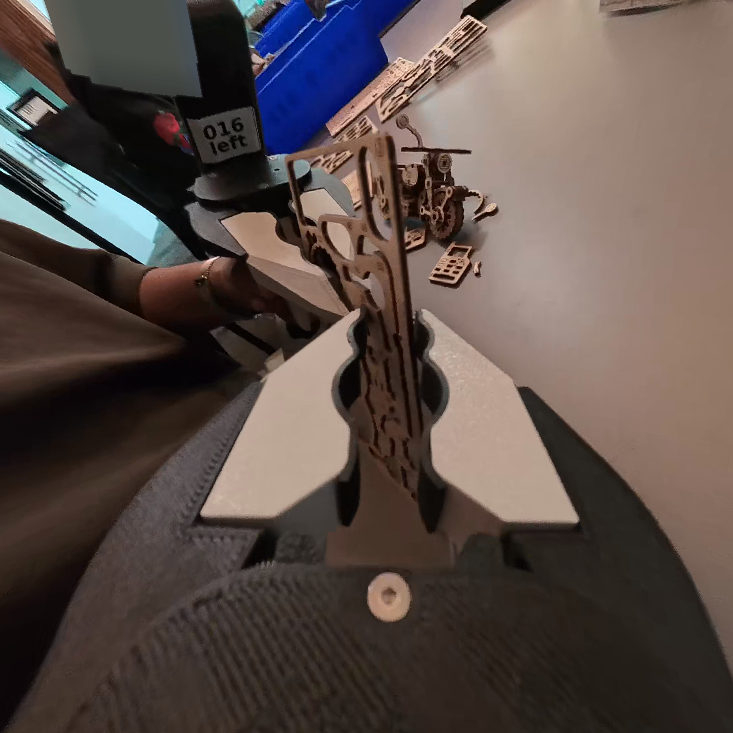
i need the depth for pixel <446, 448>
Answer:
Roughly 3.0in.
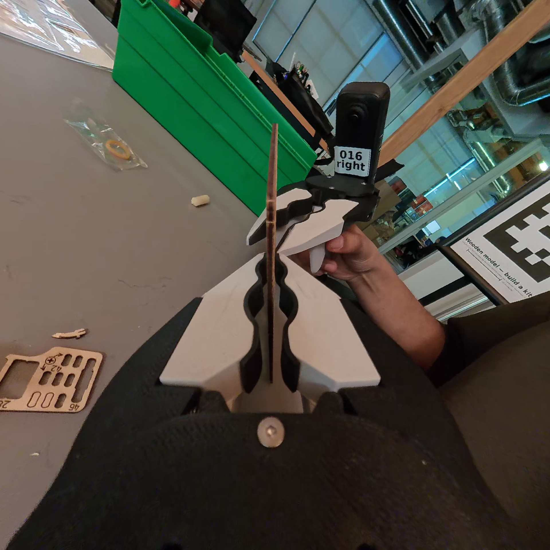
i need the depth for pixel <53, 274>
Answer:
Roughly 5.3in.
